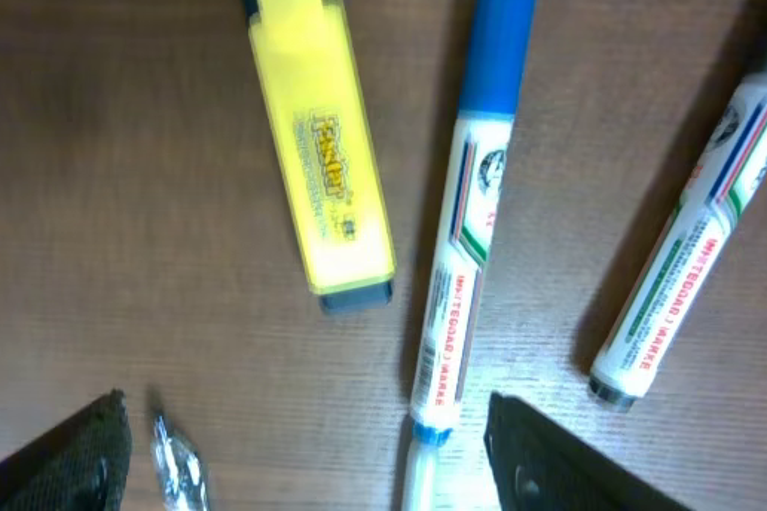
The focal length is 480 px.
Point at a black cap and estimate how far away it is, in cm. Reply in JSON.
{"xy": [611, 398], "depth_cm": 14.9}
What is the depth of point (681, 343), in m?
0.159
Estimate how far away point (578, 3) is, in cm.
13.3
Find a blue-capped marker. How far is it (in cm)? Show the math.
Pixel: (476, 177)
Endpoints: (437, 237), (490, 246)
Apparent size = √((490 − 437)² + (246 − 237)²) = 54 px
Actual size ≈ 1.5 cm
Distance = focal length × actual size / apparent size = 480 × 1.5 / 54 = 13.3 cm
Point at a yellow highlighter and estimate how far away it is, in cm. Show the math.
Pixel: (298, 30)
Endpoints: (277, 147), (367, 128)
Apparent size = √((367 − 277)² + (147 − 128)²) = 92 px
Actual size ≈ 2.5 cm
Distance = focal length × actual size / apparent size = 480 × 2.5 / 92 = 13.0 cm
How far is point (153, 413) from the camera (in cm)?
16.8
